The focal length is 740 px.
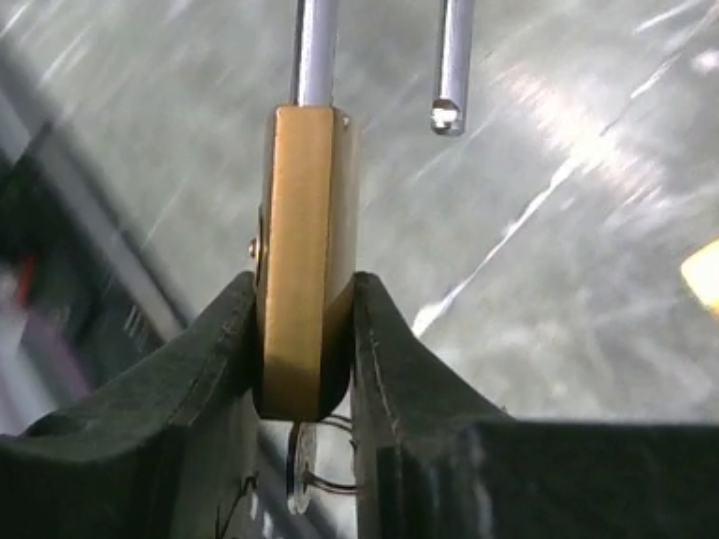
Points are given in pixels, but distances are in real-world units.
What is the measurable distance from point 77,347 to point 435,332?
263 mm

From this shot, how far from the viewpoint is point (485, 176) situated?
0.27m

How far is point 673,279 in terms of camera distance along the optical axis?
23.5 centimetres

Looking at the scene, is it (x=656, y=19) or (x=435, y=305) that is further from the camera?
(x=435, y=305)

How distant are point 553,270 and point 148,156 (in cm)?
22.8

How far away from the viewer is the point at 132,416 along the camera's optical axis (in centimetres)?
7.8

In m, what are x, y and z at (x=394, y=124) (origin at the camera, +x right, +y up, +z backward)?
(0.013, 0.057, -0.285)

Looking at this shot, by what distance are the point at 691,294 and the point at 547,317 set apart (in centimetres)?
4.9

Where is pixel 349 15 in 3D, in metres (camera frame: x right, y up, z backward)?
(-0.004, 0.102, -0.287)

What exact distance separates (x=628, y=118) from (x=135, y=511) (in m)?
0.21

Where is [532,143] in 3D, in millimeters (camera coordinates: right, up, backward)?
(59, 44, -252)

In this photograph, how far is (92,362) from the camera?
0.45 metres

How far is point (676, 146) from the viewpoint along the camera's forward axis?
0.22 m

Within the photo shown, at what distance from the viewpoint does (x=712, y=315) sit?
9.05 inches

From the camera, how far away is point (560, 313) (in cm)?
26.1

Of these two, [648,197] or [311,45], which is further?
[648,197]

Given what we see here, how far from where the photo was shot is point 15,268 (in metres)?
0.47

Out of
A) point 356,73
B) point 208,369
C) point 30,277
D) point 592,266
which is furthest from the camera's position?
point 30,277

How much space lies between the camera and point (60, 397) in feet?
1.60

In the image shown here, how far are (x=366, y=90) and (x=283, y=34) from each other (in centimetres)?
5.0

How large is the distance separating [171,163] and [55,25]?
0.13 meters

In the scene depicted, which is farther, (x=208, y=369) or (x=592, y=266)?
(x=592, y=266)

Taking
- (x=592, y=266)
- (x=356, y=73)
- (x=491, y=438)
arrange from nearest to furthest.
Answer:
(x=491, y=438)
(x=592, y=266)
(x=356, y=73)
